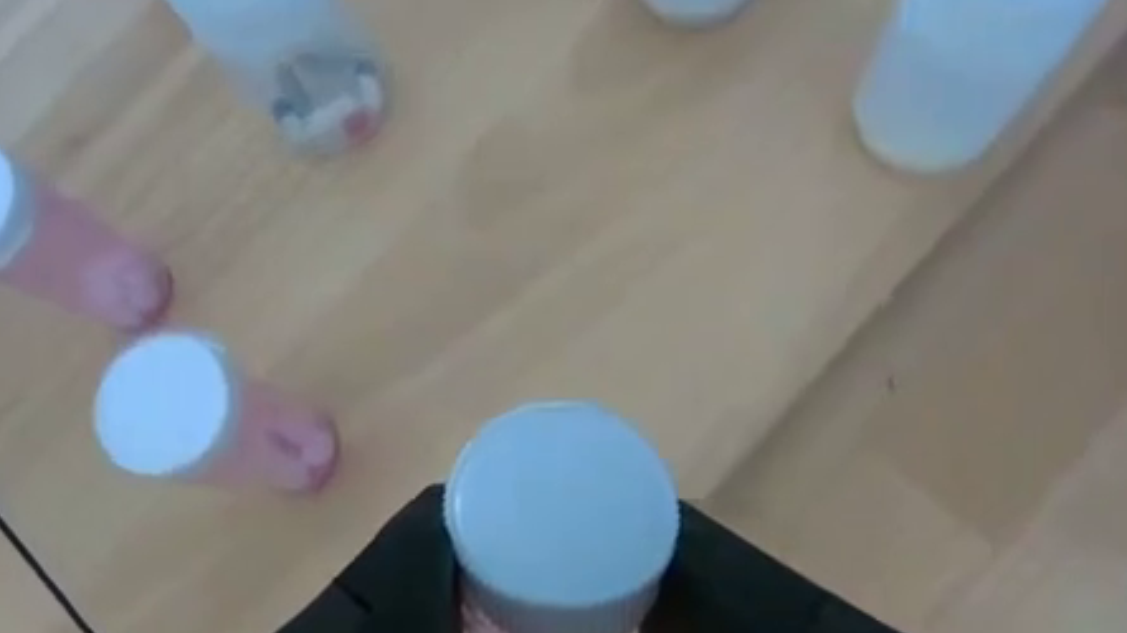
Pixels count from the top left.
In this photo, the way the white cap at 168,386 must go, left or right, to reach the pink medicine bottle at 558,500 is right.
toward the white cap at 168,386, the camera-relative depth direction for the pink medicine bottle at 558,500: farther
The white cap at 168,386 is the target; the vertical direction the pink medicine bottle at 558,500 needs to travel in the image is up.
